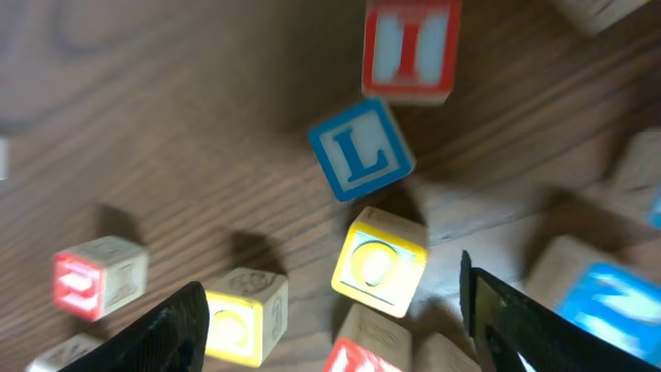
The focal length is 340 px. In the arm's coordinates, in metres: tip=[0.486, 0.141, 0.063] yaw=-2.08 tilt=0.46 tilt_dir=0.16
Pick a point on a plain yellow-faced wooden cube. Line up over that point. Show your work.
Plain yellow-faced wooden cube: at (382, 261)
Going straight down, the gripper lands at: (352, 272)
Error right in the image ≈ 0.012 m
Error up in the image ≈ 0.005 m
Image right, in the arm's axes = (cos(yaw), sin(yaw)) = (cos(-2.08), sin(-2.08)) = (-0.487, -0.873)
Image up, in the arm's axes = (-sin(yaw), cos(yaw)) = (0.873, -0.487)
Move = error right * image right + error up * image up = 0.012 * (-0.487, -0.873) + 0.005 * (0.873, -0.487) = (-0.001, -0.013) m
Target = tip + move = (0.486, 0.141) + (-0.001, -0.013) = (0.485, 0.128) m
Distance to move = sqrt((-0.001)^2 + (-0.013)^2) = 0.013 m
Lined up to begin with (within 0.02 m)? 0.013 < 0.02, so yes
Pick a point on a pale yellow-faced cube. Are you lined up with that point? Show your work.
Pale yellow-faced cube: at (441, 357)
Going straight down, the gripper lands at: (352, 272)
Error right in the image ≈ 0.033 m
Error up in the image ≈ -0.037 m
Image right, in the arm's axes = (cos(yaw), sin(yaw)) = (cos(-2.08), sin(-2.08)) = (-0.487, -0.873)
Image up, in the arm's axes = (-sin(yaw), cos(yaw)) = (0.873, -0.487)
Move = error right * image right + error up * image up = 0.033 * (-0.487, -0.873) + (-0.037) * (0.873, -0.487) = (-0.048, -0.011) m
Target = tip + move = (0.486, 0.141) + (-0.048, -0.011) = (0.438, 0.130) m
Distance to move = sqrt((-0.048)^2 + (-0.011)^2) = 0.049 m
Lined up (within 0.02 m)? 0.049 >= 0.02, so no
